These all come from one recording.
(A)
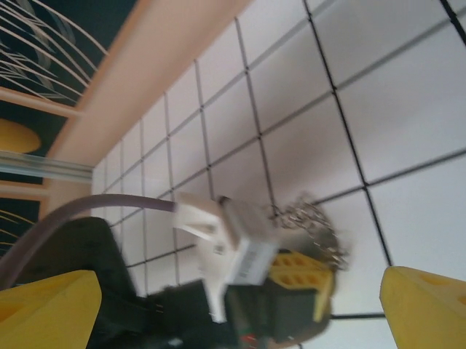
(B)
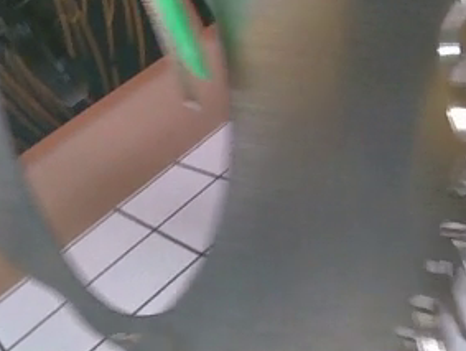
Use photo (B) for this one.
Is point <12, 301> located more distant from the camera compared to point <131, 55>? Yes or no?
no

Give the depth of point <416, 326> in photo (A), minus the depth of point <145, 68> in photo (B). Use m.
-0.802 meters

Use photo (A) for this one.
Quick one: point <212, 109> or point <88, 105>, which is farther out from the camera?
point <88, 105>

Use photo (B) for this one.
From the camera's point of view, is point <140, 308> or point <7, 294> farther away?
point <7, 294>

